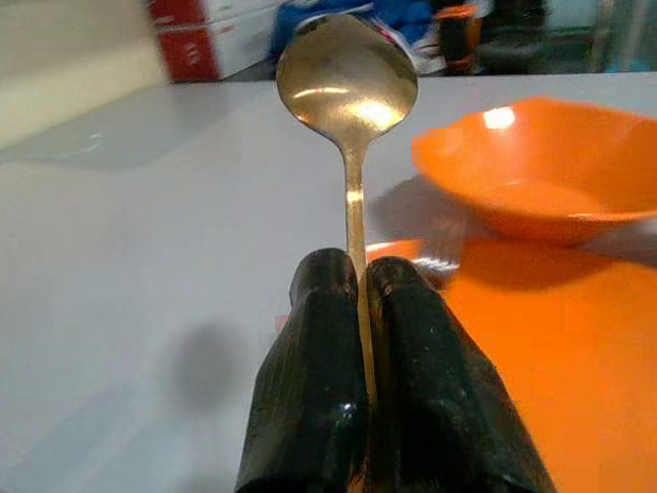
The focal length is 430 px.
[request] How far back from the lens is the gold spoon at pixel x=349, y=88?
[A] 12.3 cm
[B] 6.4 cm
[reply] A
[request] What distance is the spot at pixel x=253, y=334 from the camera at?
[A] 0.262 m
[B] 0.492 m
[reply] A
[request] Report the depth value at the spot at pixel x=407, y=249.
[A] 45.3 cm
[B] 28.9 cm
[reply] B
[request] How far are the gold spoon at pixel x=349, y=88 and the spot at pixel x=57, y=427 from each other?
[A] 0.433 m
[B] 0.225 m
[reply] B
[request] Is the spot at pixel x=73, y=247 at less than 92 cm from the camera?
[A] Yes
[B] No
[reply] A
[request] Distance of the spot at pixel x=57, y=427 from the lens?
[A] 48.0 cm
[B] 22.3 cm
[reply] B
